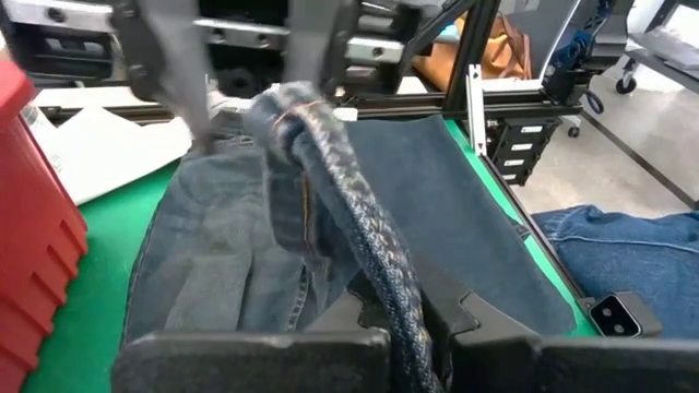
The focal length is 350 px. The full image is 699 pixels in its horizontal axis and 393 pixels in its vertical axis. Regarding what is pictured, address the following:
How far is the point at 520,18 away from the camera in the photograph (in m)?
1.209

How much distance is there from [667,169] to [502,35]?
57.03 inches

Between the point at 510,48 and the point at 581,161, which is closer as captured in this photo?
the point at 510,48

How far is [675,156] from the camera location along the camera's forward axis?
196.1 cm

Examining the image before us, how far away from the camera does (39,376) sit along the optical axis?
1.037ft

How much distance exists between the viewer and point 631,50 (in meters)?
1.990

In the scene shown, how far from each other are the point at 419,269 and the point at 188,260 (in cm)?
37.7

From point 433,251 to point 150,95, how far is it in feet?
1.141

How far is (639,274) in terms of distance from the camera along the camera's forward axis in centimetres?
37.6

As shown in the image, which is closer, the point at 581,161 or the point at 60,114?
the point at 60,114

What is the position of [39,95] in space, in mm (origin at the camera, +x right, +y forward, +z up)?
(-540, 604, 181)

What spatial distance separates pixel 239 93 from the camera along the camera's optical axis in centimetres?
18.1

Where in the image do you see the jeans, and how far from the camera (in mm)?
(406, 311), 69 mm

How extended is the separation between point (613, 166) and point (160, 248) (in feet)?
7.225

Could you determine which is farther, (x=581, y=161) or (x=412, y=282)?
(x=581, y=161)

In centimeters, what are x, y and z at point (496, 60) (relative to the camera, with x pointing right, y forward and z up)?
(48.7, 119.0, 47.3)

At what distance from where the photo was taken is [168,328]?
34.1 centimetres

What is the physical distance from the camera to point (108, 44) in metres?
0.160
